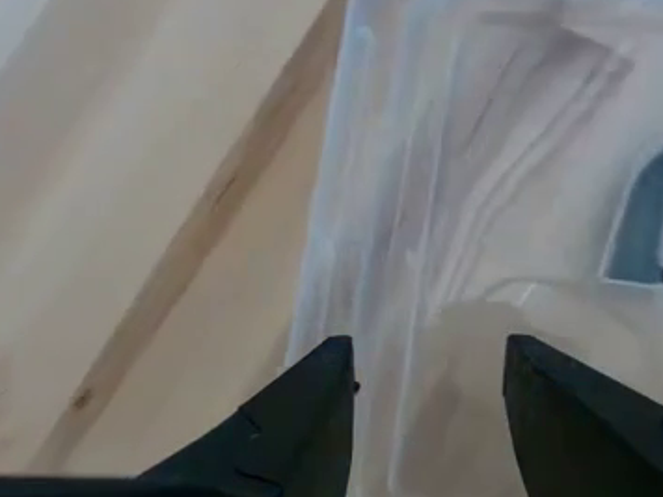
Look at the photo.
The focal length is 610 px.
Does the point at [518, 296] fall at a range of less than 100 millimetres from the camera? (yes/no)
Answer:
no
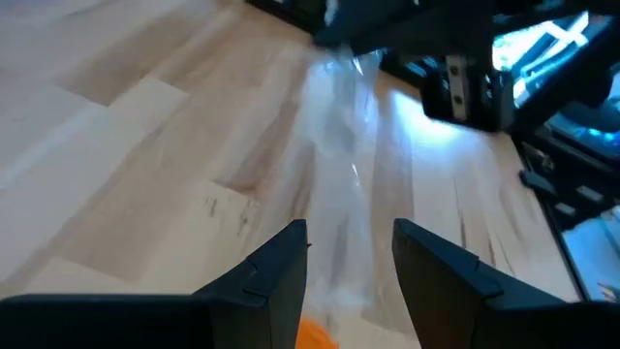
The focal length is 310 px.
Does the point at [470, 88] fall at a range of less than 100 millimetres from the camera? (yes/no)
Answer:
no
